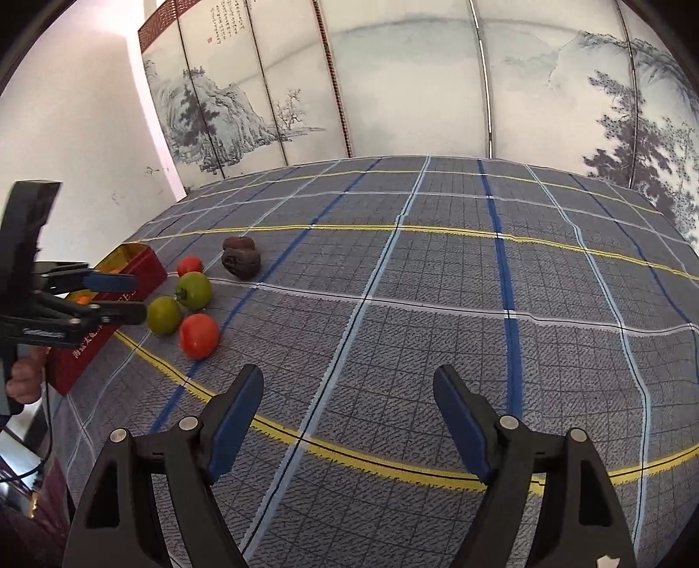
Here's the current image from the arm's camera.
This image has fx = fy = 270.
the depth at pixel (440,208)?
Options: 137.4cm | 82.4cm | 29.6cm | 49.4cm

29.6cm

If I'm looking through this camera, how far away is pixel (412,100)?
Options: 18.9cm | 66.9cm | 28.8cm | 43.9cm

66.9cm

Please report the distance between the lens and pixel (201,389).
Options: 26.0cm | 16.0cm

16.0cm

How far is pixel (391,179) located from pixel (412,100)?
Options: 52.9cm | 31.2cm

52.9cm

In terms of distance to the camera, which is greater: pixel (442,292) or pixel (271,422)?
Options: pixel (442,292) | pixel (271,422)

pixel (442,292)

